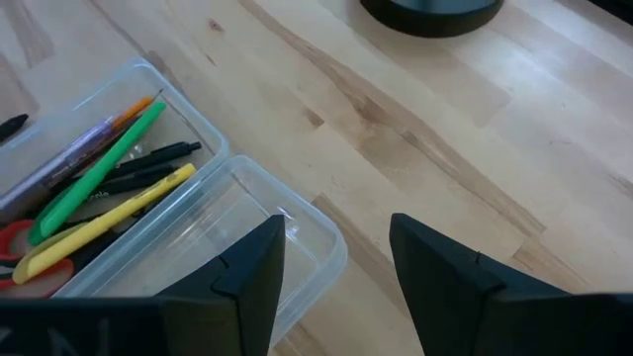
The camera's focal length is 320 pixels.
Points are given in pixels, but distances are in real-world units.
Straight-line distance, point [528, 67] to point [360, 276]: nine inches.
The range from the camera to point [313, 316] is nine inches.
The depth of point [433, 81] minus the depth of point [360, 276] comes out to two inches.
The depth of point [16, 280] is nine inches.
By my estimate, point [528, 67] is eleven inches from the camera.
